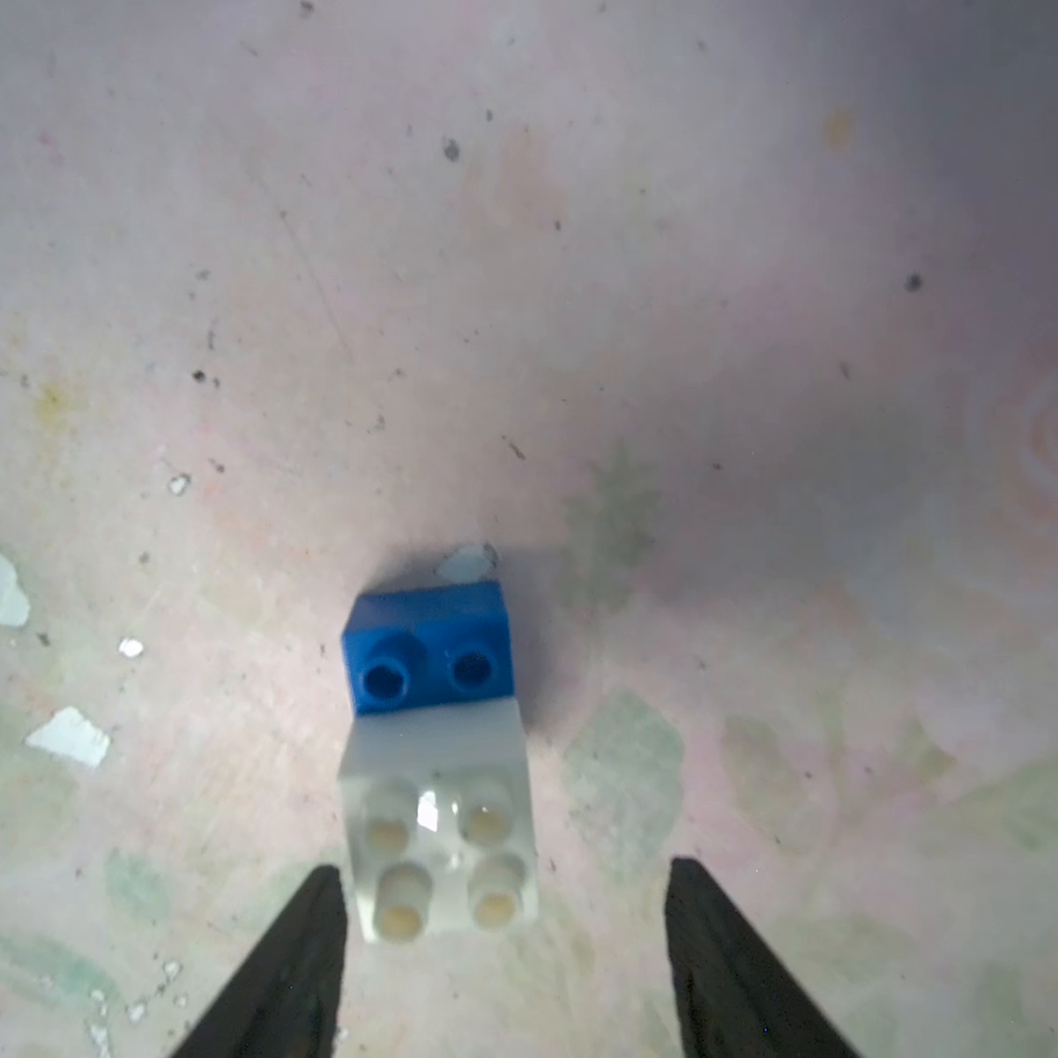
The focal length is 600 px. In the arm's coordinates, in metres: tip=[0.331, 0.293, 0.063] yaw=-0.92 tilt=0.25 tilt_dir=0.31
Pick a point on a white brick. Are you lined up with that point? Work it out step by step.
White brick: pixel (442, 844)
Spot straight below the gripper: (489, 854)
Gap right in the image ≈ -0.008 m
Gap up in the image ≈ 0.001 m
Image right, in the arm's axes = (cos(yaw), sin(yaw)) = (cos(-0.92), sin(-0.92)) = (0.606, -0.796)
Image up, in the arm's axes = (-sin(yaw), cos(yaw)) = (0.796, 0.606)
Move = gap right × image right + gap up × image up = -0.008 × (0.606, -0.796) + 0.001 × (0.796, 0.606) = (-0.004, 0.007) m
New position = tip + move = (0.331, 0.293) + (-0.004, 0.007) = (0.327, 0.300) m
Length of the move = √((-0.004)² + 0.007²) = 0.008 m
Lined up (within 0.02 m)? 0.008 < 0.02, so yes
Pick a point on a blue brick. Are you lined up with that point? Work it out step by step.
Blue brick: pixel (429, 656)
Spot straight below the gripper: (489, 854)
Gap right in the image ≈ -0.010 m
Gap up in the image ≈ 0.025 m
Image right, in the arm's axes = (cos(yaw), sin(yaw)) = (cos(-0.92), sin(-0.92)) = (0.606, -0.796)
Image up, in the arm's axes = (-sin(yaw), cos(yaw)) = (0.796, 0.606)
Move = gap right × image right + gap up × image up = -0.010 × (0.606, -0.796) + 0.025 × (0.796, 0.606) = (0.014, 0.023) m
New position = tip + move = (0.331, 0.293) + (0.014, 0.023) = (0.345, 0.316) m
Length of the move = √(0.014² + 0.023²) = 0.027 m
Lined up (within 0.02 m)? 0.027 ≥ 0.02, so no
